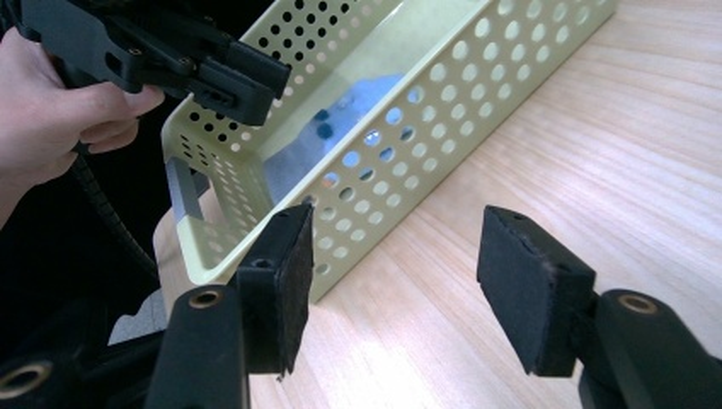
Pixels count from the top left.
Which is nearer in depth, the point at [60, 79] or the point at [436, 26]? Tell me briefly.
The point at [60, 79] is the nearer one.
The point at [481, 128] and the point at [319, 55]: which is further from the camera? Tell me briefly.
It's the point at [319, 55].
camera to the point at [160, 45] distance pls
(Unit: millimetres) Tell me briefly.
Estimated at 187 mm.
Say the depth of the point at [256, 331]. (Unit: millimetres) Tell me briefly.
Depth: 72 mm.
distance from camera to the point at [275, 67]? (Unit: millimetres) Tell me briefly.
I'd say 240 mm.
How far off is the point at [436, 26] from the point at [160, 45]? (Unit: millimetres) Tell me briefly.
Straight line: 218 mm.
